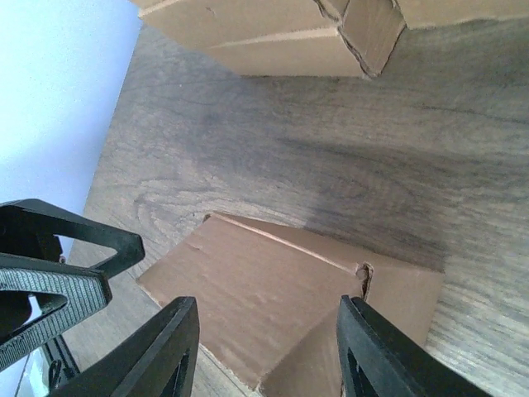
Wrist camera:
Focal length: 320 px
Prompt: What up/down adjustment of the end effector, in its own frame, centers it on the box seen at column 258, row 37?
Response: up: 0.080 metres

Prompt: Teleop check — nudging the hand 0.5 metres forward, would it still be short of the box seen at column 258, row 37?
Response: no

